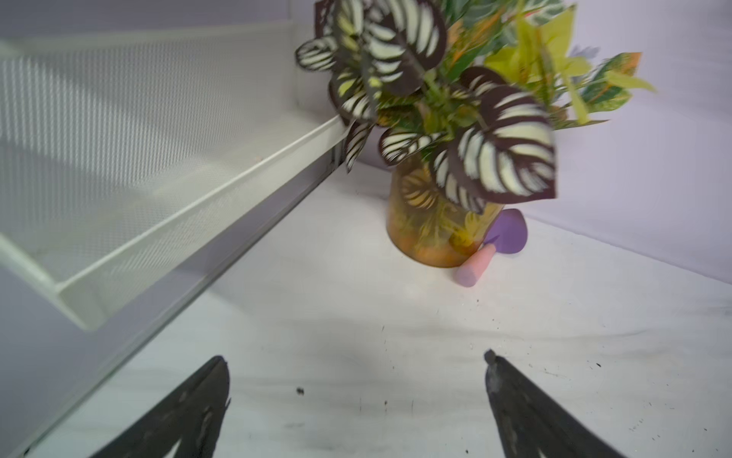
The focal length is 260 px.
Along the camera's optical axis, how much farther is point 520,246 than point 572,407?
5.9 inches farther.
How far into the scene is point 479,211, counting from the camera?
Looks like 7.5 inches.
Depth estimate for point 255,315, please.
11.4 inches.
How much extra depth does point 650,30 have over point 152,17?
Point 650,30 sits 4.3 inches further back.
